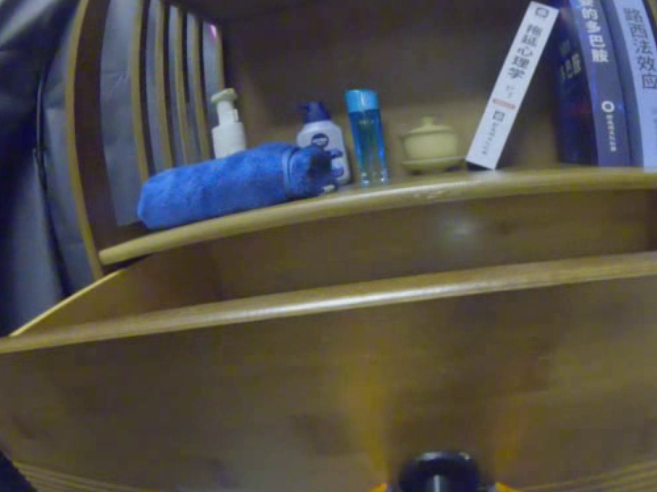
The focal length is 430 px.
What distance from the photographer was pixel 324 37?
591 millimetres

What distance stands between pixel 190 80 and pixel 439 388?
1.842 ft

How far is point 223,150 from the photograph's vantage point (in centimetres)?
55.3

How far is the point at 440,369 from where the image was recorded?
4.08 inches

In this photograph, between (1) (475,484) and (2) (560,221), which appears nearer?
(1) (475,484)

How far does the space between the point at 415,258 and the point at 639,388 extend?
0.32 meters

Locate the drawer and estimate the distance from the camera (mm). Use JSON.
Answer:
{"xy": [433, 367], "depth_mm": 104}

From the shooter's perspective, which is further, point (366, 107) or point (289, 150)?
point (366, 107)

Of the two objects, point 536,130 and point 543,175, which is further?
point 536,130

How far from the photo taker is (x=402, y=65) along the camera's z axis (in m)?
0.58

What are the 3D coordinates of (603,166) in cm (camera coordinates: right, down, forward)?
(25.4, -10.2, 35.0)

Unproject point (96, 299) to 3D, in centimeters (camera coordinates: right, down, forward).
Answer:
(-17.5, 3.3, 28.6)

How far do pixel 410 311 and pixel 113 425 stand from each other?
0.13 m

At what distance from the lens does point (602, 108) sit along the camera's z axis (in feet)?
1.11

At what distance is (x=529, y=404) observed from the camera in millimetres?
101

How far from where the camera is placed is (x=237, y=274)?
457mm

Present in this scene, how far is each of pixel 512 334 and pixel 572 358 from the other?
0.02 m

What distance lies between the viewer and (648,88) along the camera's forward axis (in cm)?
29.4
